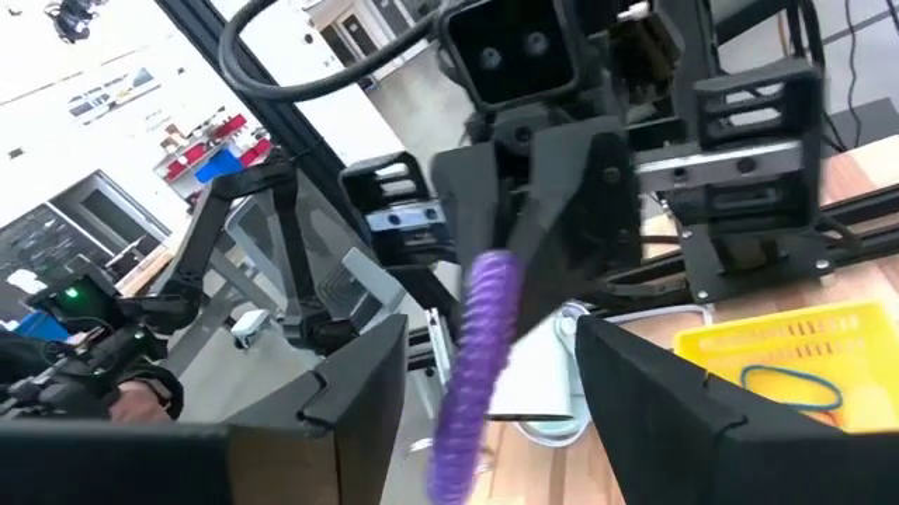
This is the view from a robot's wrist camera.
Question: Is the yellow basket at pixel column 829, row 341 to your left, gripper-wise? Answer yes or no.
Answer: no

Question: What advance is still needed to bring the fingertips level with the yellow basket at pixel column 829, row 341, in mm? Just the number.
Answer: 233

